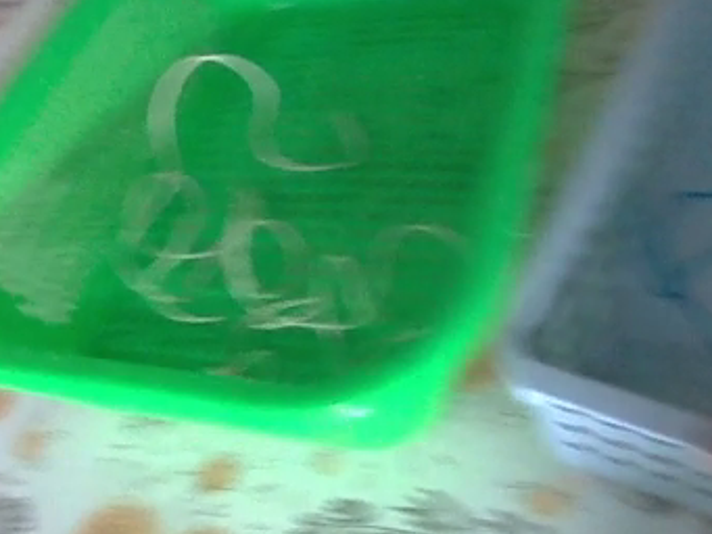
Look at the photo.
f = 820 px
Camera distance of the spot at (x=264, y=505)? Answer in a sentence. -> I'd say 13.1 in.
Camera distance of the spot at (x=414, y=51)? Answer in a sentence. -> I'd say 19.2 in.
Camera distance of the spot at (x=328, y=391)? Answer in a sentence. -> I'd say 9.6 in.
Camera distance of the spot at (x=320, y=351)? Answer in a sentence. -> I'd say 14.5 in.
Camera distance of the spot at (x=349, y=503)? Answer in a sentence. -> I'd say 12.7 in.
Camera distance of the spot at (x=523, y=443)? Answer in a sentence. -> I'd say 12.6 in.
